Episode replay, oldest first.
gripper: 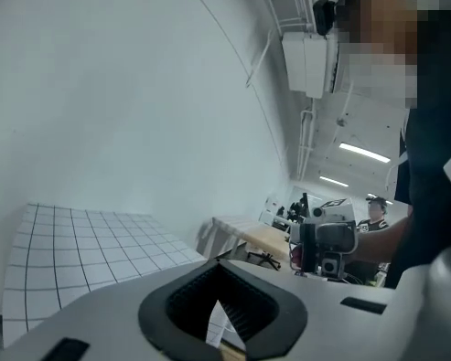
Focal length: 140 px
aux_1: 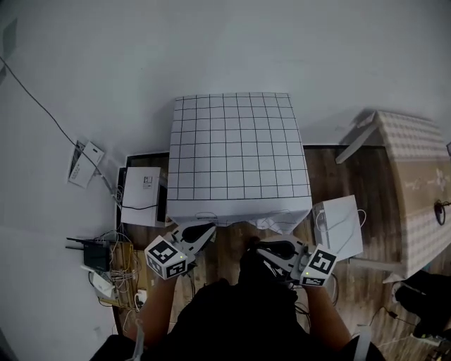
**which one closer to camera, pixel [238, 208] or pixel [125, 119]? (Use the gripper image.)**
pixel [125, 119]

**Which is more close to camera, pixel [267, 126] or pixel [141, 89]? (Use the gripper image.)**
pixel [141, 89]

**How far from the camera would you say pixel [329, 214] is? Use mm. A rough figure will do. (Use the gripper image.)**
230

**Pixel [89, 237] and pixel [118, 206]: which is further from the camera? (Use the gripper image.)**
pixel [118, 206]

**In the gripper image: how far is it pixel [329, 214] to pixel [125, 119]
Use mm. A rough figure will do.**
748

